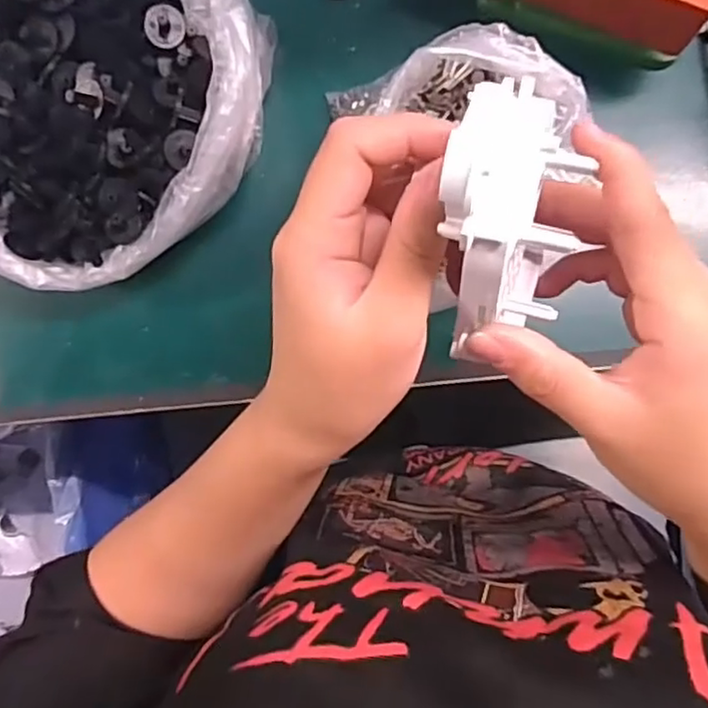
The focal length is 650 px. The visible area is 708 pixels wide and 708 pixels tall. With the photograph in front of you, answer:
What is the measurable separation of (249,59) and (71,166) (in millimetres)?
103

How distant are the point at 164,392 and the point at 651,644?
0.274 metres

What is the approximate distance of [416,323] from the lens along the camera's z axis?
210 millimetres

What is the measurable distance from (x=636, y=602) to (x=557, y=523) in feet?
0.305

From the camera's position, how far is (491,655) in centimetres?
21.4

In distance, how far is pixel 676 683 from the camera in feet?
0.669

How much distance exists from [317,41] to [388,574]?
0.295m

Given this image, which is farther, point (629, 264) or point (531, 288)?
point (531, 288)

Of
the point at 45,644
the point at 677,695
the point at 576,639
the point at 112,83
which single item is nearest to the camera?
the point at 677,695

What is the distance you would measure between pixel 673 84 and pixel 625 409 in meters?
0.259

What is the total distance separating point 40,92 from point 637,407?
1.000 feet

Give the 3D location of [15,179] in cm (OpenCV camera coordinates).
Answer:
(-16.9, -8.7, 32.2)

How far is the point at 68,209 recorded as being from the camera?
32.4 centimetres

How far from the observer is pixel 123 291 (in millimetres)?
369

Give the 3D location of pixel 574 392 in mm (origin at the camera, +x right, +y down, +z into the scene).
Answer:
(72, 13, 210)

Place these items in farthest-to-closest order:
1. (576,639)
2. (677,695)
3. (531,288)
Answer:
1. (531,288)
2. (576,639)
3. (677,695)

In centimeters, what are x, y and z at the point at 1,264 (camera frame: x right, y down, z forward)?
(-18.1, -4.6, 33.2)

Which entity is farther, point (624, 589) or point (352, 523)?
point (352, 523)

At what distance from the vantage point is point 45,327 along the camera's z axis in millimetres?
377

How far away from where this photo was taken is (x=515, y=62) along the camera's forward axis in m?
0.266

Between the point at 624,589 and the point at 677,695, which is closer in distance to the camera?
the point at 677,695

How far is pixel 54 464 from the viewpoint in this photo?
53.0 cm

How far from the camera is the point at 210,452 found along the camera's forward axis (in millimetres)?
279
